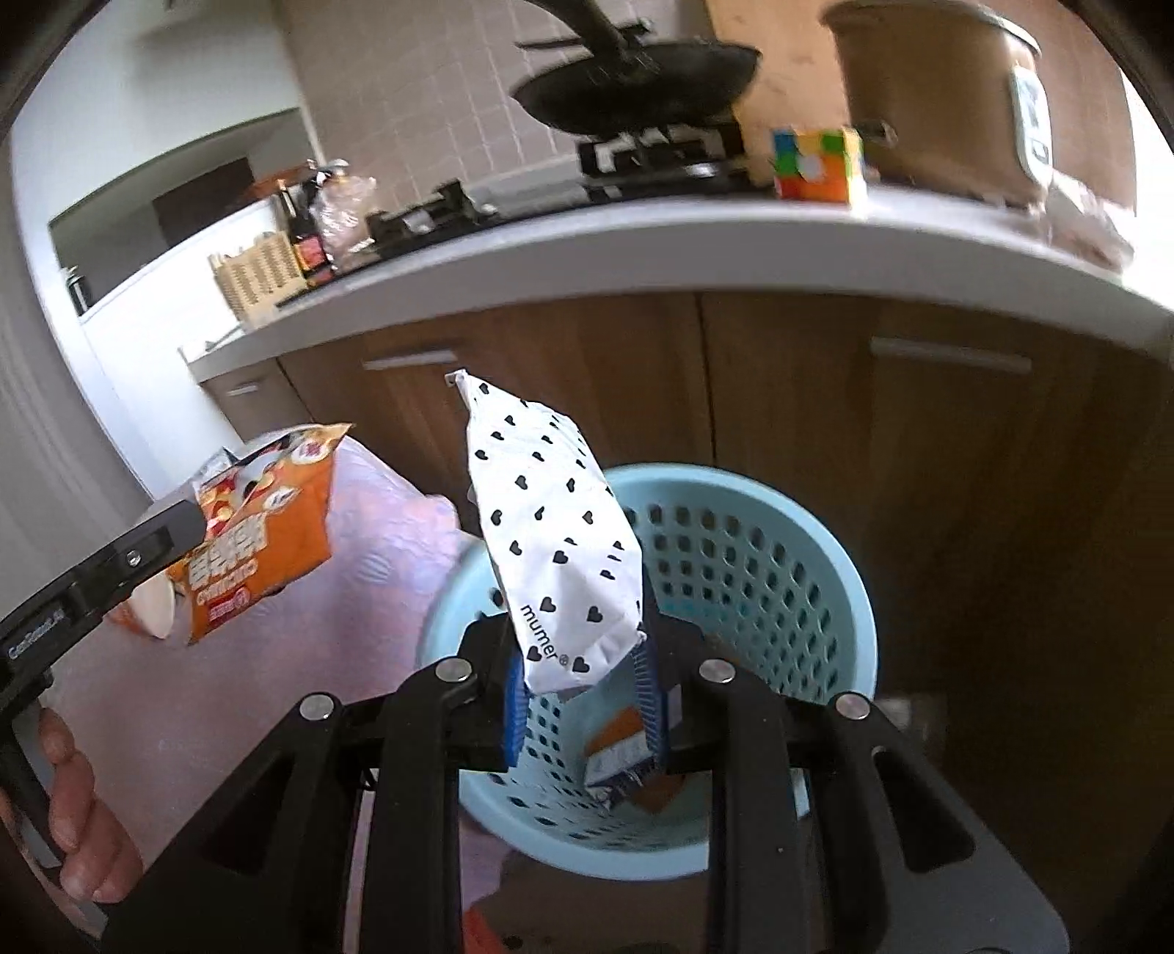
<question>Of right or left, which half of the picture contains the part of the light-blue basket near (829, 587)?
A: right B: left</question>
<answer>A</answer>
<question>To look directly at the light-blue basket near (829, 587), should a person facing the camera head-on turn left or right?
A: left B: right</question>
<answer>A</answer>
